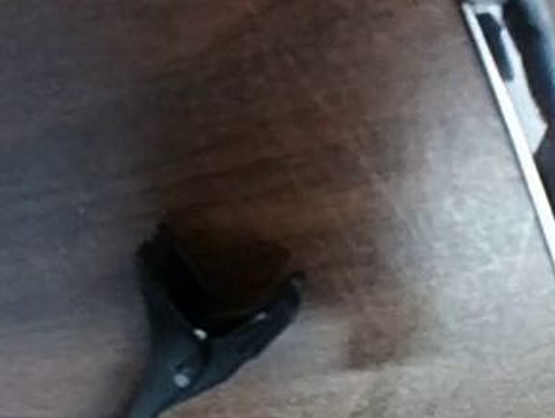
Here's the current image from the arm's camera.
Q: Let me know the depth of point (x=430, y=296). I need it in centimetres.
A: 10.9 centimetres
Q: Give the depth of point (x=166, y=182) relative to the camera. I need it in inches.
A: 4.0 inches
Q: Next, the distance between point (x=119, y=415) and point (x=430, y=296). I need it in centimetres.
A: 6.5 centimetres
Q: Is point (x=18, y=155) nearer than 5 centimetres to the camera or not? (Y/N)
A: N
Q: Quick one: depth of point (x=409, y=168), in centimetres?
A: 9.8 centimetres
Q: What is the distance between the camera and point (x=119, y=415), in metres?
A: 0.124 metres
